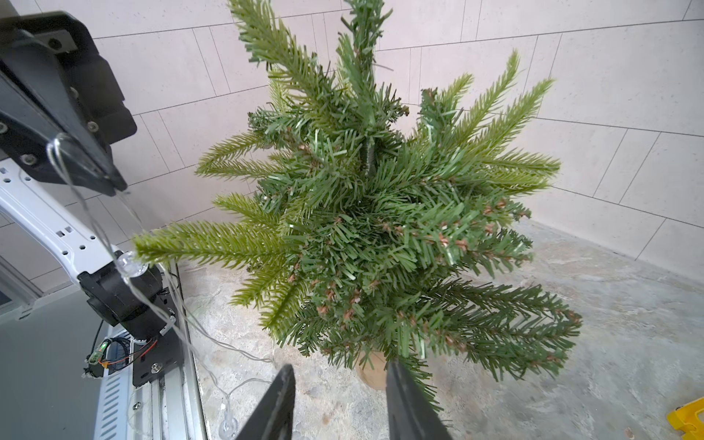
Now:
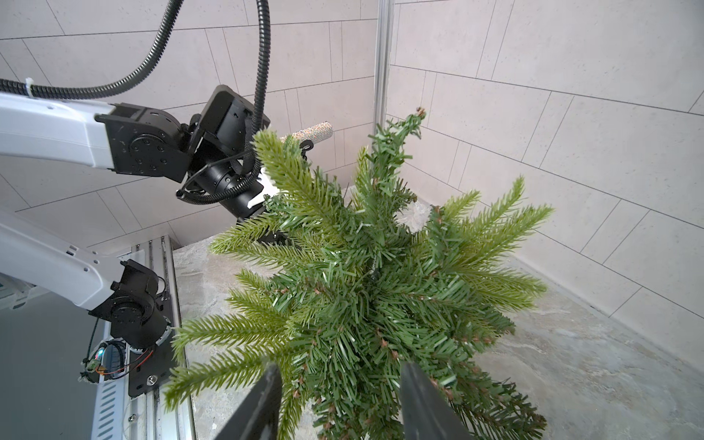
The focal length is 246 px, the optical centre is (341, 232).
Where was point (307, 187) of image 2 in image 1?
[282, 45]
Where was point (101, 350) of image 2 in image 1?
[105, 344]
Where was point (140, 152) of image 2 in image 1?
moved
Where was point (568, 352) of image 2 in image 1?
[596, 296]
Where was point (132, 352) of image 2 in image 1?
[136, 344]
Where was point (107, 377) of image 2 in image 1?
[111, 370]
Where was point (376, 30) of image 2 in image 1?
hidden
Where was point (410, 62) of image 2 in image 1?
[395, 44]
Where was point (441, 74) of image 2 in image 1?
[426, 48]
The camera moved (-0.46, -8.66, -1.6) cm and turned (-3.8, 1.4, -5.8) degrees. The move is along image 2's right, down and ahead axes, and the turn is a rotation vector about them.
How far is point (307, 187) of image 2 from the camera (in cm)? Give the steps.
Same point in image 1: (282, 45)
Lens distortion: small, but non-square pixels can throw off triangulation
Depth by eye ≈ 14.9 cm
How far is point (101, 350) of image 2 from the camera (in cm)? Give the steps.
Same point in image 1: (105, 344)
Lens distortion: small, but non-square pixels can throw off triangulation
Depth by eye ≈ 44.0 cm
